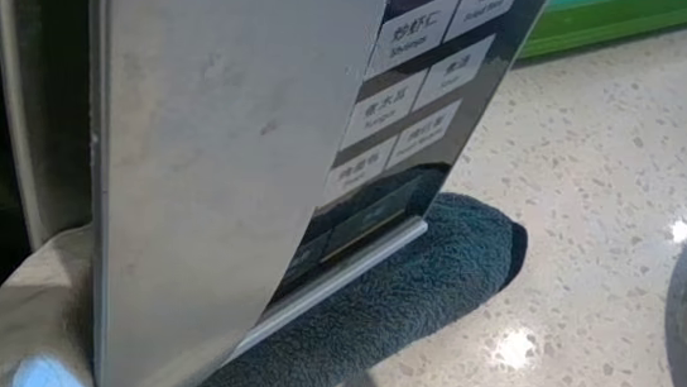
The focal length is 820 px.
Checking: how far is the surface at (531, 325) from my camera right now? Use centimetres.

Around 28.0cm

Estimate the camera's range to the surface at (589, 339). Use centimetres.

Around 28.2cm

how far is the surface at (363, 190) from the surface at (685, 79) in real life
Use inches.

Around 10.2in

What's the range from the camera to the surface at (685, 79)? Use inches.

Around 15.5in

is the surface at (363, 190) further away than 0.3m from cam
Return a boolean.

False

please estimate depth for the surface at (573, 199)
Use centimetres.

Around 32.5cm

